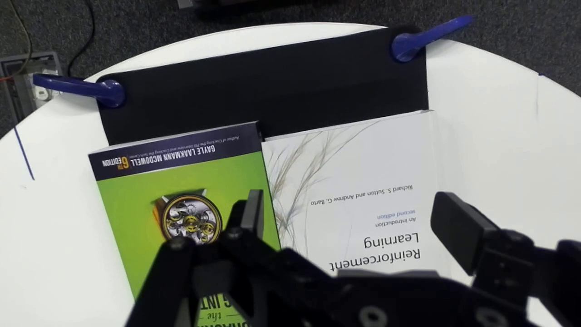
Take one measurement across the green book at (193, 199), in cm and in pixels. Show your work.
True span ≈ 17.4 cm
Endpoints: (111, 226), (266, 176)
Span in pixels = sqrt((266 - 111)^2 + (226 - 176)^2) = 163 px
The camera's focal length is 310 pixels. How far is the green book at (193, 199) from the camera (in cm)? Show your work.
Depth = focal length * true span / span in pixels = 310 * 17.4 / 163 = 33.1 cm
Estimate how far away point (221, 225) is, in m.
0.328
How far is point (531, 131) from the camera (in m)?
0.356
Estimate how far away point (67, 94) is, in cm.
35.9
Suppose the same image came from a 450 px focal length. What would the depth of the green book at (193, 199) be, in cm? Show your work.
Depth = focal length * true span / span in pixels = 450 * 17.4 / 163 = 48.0 cm
